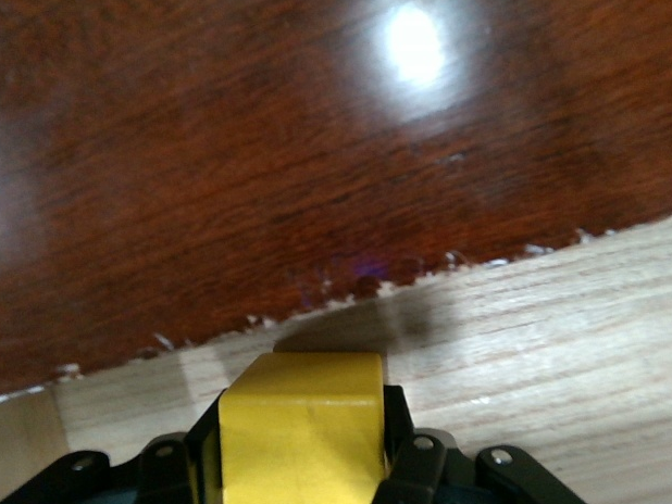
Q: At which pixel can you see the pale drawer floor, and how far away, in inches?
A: (554, 337), 6.3 inches
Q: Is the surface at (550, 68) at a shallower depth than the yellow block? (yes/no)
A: Yes
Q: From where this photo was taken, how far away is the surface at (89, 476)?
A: Around 4.0 inches
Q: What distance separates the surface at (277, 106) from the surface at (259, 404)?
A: Around 3.4 inches
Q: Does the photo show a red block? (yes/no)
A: No
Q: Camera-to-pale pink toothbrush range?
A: Not in view
